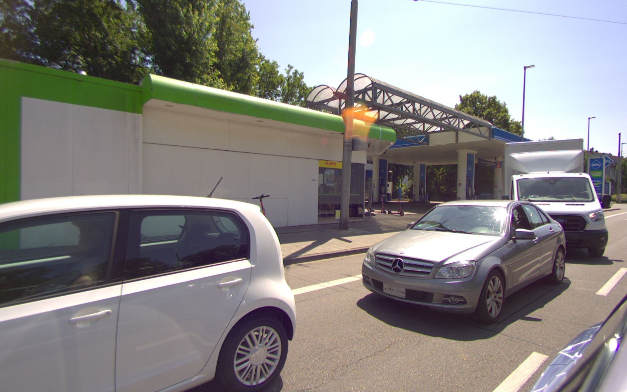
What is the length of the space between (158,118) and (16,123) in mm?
2876

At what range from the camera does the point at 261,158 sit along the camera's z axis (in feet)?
35.1

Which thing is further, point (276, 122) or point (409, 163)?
point (409, 163)

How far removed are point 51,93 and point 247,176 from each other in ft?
17.0

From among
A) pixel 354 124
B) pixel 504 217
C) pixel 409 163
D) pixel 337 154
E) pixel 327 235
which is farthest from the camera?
pixel 409 163

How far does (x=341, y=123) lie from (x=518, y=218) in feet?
23.2

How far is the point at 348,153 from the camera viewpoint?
11498 mm

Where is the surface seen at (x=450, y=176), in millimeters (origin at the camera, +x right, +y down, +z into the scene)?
(21002, -2237, 48164)

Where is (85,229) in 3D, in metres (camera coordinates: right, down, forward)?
(-1.33, 0.21, 1.92)

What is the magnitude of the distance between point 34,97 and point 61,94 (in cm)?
48

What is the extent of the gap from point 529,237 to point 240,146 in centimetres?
798

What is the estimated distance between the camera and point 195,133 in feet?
30.4

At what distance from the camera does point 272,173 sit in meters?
11.0

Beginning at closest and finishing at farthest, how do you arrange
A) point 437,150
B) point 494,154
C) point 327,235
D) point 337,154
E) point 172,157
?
point 172,157, point 327,235, point 337,154, point 437,150, point 494,154

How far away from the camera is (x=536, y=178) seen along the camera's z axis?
944 centimetres

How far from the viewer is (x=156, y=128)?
8624 mm

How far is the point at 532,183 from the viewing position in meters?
10.8

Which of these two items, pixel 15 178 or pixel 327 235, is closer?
pixel 15 178

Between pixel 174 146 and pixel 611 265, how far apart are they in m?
10.7

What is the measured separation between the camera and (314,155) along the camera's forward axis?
1213 centimetres

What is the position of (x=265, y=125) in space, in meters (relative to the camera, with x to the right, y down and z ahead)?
(-1.45, -2.13, 10.74)

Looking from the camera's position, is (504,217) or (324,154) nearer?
(504,217)

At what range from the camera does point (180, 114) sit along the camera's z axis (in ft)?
29.5
